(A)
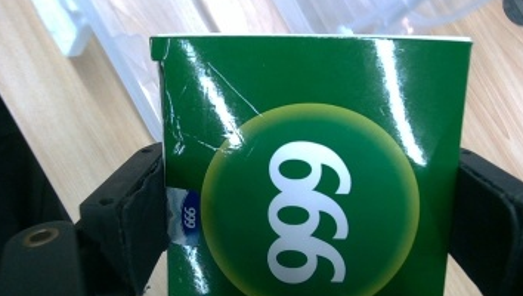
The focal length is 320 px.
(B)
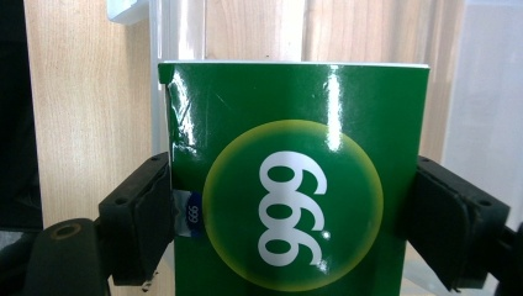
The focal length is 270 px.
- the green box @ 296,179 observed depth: 7.7 cm
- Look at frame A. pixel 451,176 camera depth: 7.9 cm
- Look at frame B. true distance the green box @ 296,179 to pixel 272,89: 2.6 cm
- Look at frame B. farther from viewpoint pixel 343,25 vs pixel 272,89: pixel 343,25
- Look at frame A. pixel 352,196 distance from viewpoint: 8.0 cm
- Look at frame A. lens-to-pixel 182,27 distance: 31.1 cm
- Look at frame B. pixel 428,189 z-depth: 7.5 cm
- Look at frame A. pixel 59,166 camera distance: 29.7 cm
